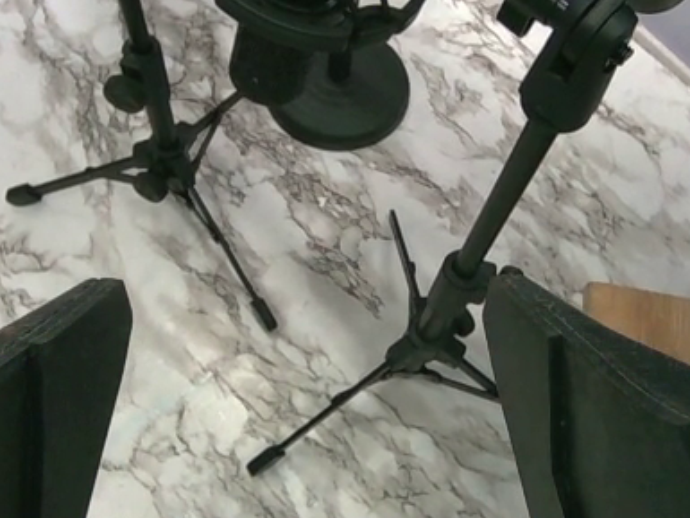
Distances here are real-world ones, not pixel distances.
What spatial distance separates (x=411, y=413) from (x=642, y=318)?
0.536 ft

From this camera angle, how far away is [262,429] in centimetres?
42.7

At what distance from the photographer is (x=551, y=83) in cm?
18.4

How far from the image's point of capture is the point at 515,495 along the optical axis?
42.3 cm

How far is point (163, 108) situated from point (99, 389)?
0.886ft

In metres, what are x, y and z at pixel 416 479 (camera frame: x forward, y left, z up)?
(0.422, -0.042, -0.128)

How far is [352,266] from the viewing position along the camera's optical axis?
1.552ft

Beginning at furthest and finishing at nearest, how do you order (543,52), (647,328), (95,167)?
(95,167) → (647,328) → (543,52)

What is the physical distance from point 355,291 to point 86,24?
0.304 meters

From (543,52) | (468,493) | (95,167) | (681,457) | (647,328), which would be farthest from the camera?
(95,167)

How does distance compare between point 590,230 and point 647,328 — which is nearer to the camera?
point 647,328

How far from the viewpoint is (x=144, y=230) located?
0.472 m

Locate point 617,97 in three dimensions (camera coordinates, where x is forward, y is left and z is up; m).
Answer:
(0.550, -0.216, 0.128)

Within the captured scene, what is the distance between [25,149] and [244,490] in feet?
0.917

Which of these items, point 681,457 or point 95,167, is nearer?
point 681,457

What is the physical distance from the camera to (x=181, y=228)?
47.5 centimetres

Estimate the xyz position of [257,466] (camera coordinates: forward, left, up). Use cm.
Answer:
(40.6, 5.0, -11.6)

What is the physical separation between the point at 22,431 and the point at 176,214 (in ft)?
1.277

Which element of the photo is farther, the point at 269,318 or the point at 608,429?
the point at 269,318

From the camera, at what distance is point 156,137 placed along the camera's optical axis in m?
0.407

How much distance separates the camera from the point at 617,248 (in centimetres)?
49.5

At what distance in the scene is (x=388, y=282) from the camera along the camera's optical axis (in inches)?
18.54

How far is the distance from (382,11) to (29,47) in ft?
1.248
